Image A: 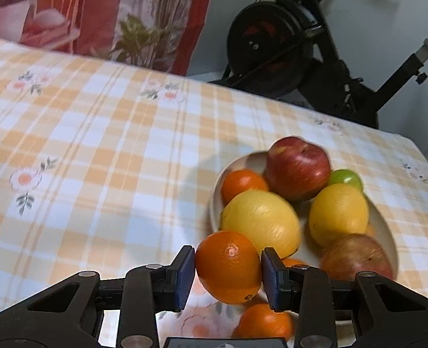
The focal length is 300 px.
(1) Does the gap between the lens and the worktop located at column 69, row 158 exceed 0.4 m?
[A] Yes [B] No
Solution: B
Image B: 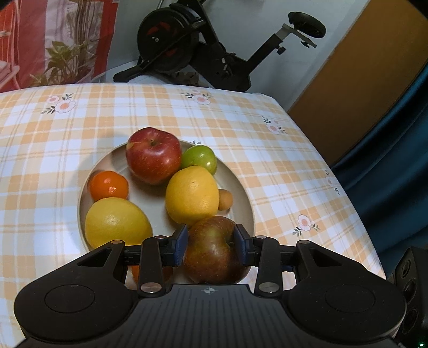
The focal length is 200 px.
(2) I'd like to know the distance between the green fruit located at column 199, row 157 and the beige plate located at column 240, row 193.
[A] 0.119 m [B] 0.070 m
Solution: B
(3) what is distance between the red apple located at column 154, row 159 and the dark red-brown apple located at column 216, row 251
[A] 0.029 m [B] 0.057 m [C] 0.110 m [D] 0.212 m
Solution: C
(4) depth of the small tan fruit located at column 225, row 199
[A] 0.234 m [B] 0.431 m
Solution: A
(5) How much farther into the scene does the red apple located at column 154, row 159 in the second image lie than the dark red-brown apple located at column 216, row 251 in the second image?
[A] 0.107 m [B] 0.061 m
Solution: B
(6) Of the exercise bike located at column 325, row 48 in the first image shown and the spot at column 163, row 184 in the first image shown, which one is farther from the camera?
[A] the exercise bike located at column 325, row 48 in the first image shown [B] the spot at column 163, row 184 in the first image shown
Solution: A
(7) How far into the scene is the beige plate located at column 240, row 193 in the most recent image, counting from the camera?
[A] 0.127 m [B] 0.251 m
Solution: B
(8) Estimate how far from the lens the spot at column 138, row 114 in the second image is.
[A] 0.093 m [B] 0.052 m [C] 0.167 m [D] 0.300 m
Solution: D
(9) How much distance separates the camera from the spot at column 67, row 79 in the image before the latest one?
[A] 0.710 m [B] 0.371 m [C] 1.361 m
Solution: B
